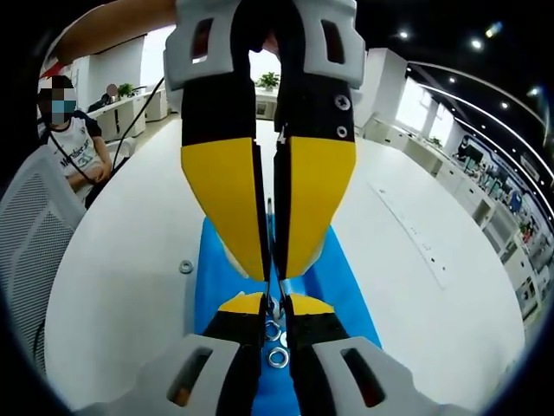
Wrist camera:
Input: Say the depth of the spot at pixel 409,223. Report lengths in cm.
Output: approx. 30.2 centimetres
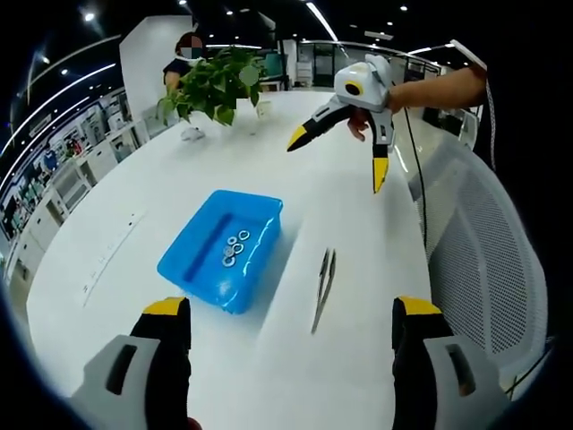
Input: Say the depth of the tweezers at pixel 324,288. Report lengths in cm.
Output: approx. 22.6 centimetres
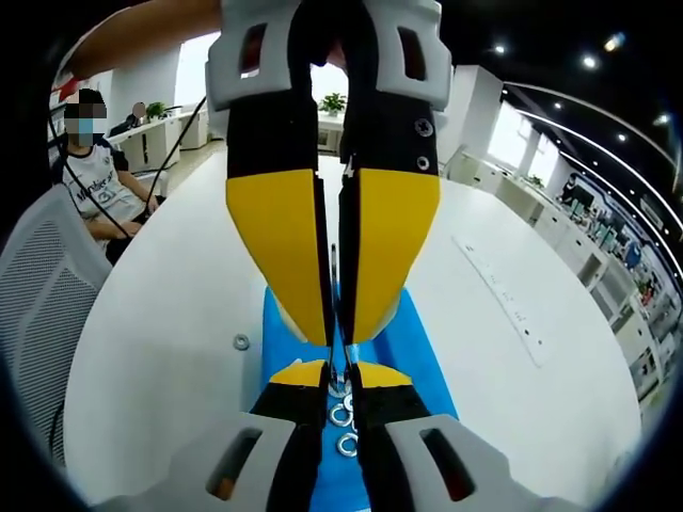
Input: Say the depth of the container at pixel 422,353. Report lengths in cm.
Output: approx. 15.6 centimetres
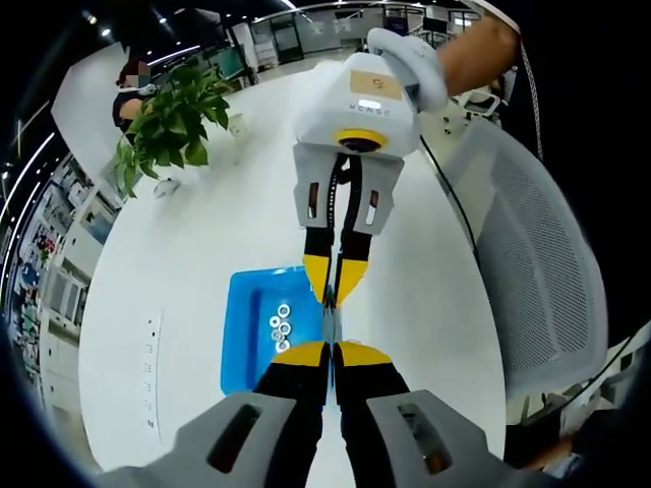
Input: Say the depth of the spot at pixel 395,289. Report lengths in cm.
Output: approx. 28.3 centimetres
